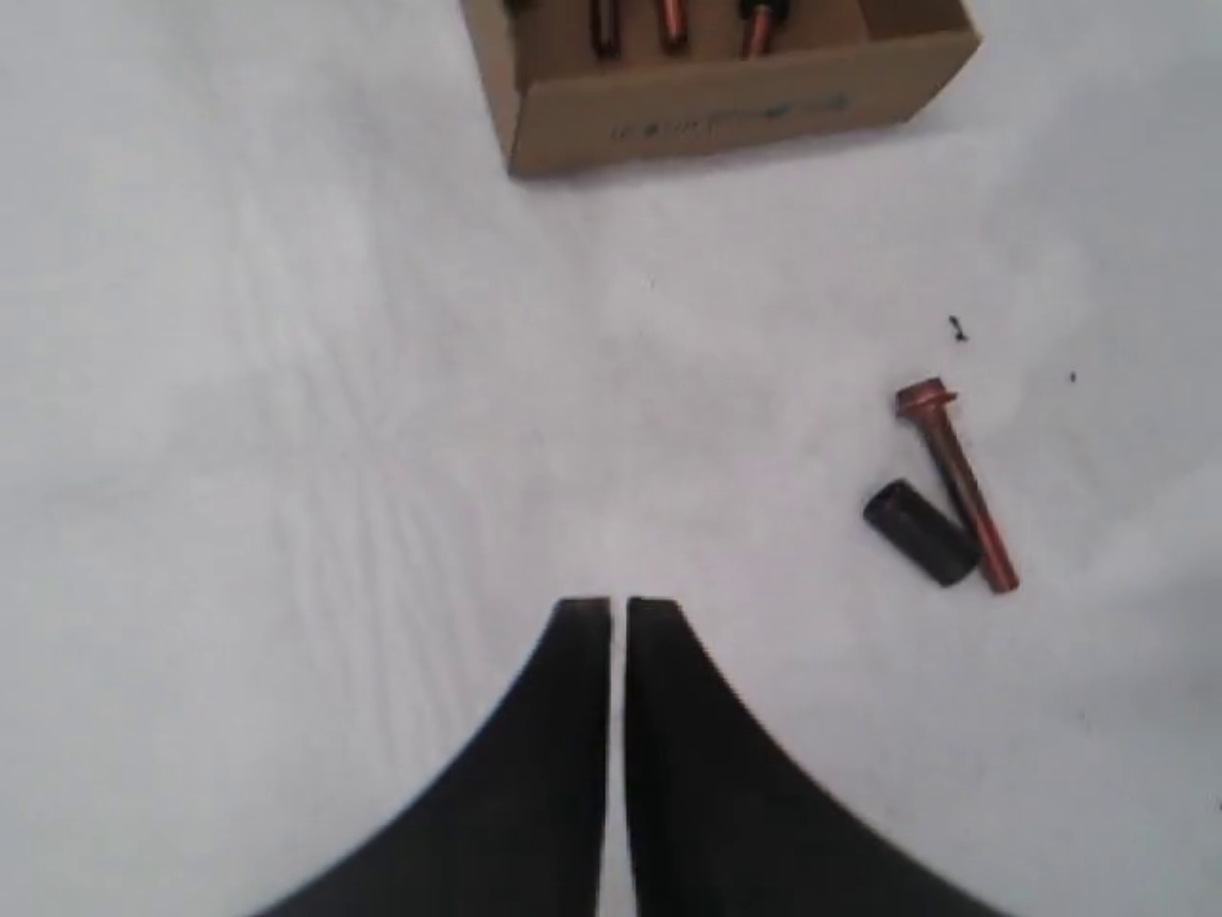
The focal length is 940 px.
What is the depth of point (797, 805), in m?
0.073
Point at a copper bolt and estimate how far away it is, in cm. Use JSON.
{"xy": [923, 402], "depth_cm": 30.2}
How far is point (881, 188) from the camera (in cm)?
34.1
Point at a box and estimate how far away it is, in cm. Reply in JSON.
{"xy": [854, 65], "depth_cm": 28.6}
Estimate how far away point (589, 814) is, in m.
0.075
